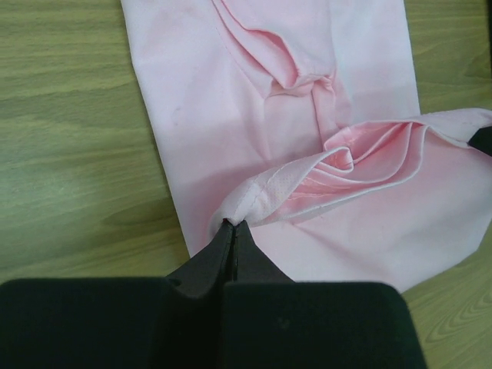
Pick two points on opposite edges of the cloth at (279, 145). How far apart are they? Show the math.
True size ≈ 21.0 cm
Edge pixels: (157, 145), (465, 145)
Size in the image = 465 − 157 = 308 px
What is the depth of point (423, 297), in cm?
31.3
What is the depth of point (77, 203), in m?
0.177
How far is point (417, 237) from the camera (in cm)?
23.2
